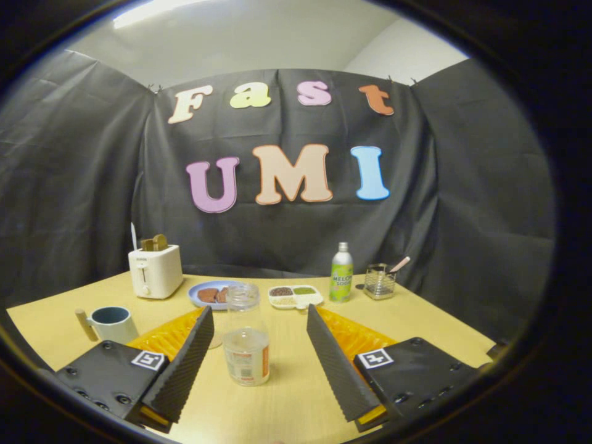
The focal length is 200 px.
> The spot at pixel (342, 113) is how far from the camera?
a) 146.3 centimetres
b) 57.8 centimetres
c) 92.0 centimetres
c
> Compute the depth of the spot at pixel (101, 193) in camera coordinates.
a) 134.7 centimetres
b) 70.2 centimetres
b
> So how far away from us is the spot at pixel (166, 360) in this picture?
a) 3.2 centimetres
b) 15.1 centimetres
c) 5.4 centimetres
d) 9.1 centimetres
c
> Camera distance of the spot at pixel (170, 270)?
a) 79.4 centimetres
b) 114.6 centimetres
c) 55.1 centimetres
c
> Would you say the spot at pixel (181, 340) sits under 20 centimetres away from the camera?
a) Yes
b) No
a
